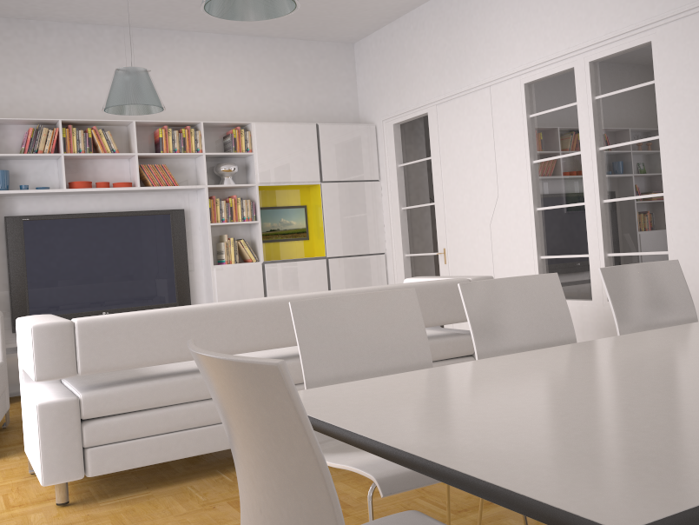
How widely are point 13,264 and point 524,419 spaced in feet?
21.8

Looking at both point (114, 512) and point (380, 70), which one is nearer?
point (114, 512)

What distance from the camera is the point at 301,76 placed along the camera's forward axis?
28.7 feet

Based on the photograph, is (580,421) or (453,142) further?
(453,142)

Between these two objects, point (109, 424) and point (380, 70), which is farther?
point (380, 70)

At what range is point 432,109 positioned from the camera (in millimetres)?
7694

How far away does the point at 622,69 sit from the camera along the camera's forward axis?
18.3 ft

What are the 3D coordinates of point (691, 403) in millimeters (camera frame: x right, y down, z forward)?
(681, 281, 1514)

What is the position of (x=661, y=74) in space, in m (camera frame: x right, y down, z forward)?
(2.16, -1.30, 5.21)

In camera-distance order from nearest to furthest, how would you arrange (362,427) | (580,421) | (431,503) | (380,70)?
1. (580,421)
2. (362,427)
3. (431,503)
4. (380,70)

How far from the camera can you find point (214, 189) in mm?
8116

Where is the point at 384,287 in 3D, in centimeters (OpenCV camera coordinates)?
(20, 14, 436)

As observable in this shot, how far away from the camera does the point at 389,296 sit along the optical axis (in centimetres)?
265

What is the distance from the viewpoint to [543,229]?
646 cm

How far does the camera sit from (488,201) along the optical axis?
23.0 feet

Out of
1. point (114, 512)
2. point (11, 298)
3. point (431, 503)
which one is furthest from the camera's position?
point (11, 298)

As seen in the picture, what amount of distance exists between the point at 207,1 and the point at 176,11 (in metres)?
4.27

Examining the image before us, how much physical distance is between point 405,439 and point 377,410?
10.7 inches

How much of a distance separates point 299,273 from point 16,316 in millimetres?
2752

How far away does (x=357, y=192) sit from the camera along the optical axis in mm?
8597

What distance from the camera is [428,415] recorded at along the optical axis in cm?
161

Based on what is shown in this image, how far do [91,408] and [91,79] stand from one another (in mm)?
4963

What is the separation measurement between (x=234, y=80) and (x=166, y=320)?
513 cm
